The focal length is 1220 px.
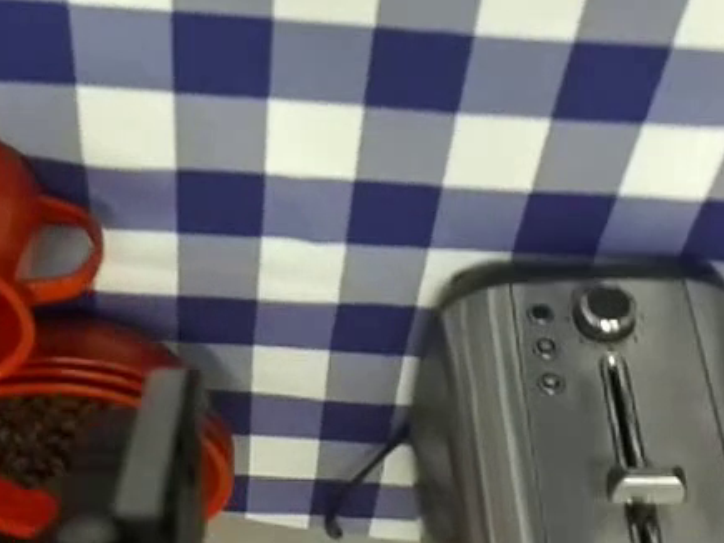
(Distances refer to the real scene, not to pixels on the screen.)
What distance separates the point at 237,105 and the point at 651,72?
0.17 metres

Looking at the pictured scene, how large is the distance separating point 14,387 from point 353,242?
173 millimetres

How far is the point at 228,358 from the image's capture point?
65.5 cm

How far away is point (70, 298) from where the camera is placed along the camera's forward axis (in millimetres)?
610

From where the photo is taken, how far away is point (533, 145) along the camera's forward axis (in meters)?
0.55

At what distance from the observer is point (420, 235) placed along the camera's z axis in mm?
588

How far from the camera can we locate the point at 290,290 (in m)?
0.61

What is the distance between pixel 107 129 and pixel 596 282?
0.24 metres

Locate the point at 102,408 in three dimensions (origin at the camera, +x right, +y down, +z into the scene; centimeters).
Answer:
(-13.4, 7.1, 62.1)

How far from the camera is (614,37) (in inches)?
19.83

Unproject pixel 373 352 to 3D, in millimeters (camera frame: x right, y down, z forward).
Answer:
(6, 43, 655)

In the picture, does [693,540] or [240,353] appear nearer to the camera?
[693,540]

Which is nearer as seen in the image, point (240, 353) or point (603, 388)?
point (603, 388)

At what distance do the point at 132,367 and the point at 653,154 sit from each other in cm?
25.9

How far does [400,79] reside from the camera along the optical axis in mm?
516

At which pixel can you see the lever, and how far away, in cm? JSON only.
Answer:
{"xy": [648, 485], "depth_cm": 49.4}

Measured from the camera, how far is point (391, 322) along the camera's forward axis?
0.64 meters

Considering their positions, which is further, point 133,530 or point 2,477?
point 2,477
